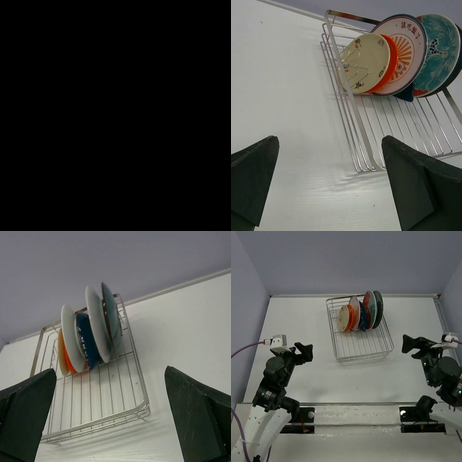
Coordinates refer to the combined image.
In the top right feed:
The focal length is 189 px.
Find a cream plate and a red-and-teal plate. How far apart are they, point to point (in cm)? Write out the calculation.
Cream plate: pixel (365, 63), depth ≈ 46.1 cm
Red-and-teal plate: pixel (438, 50), depth ≈ 45.8 cm
Gap across the image ≈ 18.1 cm
Depth gap = 46.1 - 45.8 = 0.3 cm
Distance = √(gap across the image² + depth gap²) = √(18.1² + 0.3²) = 18.1 cm
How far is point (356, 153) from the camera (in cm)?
42.6
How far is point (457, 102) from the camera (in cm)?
70.0
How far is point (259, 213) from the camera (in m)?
0.11
